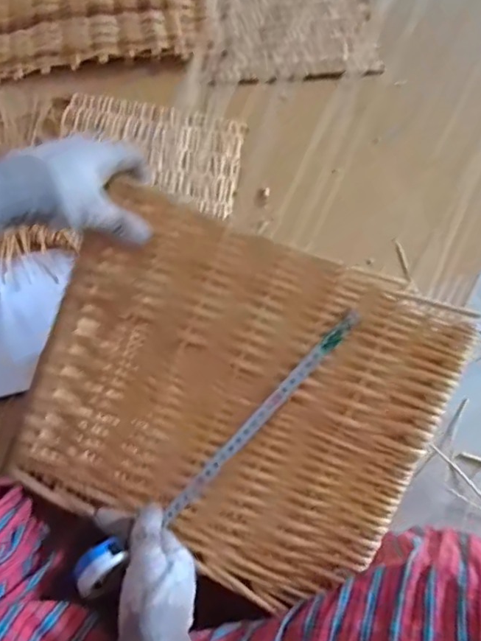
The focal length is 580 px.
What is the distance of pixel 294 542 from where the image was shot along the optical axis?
0.52 m

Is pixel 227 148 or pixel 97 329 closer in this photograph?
pixel 97 329

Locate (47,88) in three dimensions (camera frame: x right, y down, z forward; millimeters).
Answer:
(-353, -424, 1032)

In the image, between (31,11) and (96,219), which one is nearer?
(96,219)

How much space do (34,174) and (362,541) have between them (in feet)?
1.33

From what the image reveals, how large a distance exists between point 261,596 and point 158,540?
0.11 metres

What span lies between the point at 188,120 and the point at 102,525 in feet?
2.41

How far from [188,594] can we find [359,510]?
6.34 inches

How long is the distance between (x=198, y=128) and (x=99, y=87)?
0.692 ft

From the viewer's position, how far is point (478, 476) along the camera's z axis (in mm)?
859

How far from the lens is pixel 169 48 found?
102.2cm

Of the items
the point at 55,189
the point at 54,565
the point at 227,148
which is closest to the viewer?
the point at 55,189

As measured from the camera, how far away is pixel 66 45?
1008 millimetres

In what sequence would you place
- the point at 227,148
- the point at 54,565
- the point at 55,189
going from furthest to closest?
the point at 227,148 > the point at 54,565 > the point at 55,189

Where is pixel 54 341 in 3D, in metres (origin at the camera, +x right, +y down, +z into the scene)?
(-0.170, 0.019, 0.519)

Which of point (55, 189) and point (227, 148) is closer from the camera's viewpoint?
point (55, 189)

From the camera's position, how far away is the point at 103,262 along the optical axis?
1.701ft

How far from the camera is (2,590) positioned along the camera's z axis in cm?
45.2

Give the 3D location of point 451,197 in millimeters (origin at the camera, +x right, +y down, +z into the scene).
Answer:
(364, -215, 1010)

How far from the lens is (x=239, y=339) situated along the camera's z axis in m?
0.51

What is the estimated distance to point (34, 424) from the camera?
0.54 meters

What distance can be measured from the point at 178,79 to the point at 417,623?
938 millimetres

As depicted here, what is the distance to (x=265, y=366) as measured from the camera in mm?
513
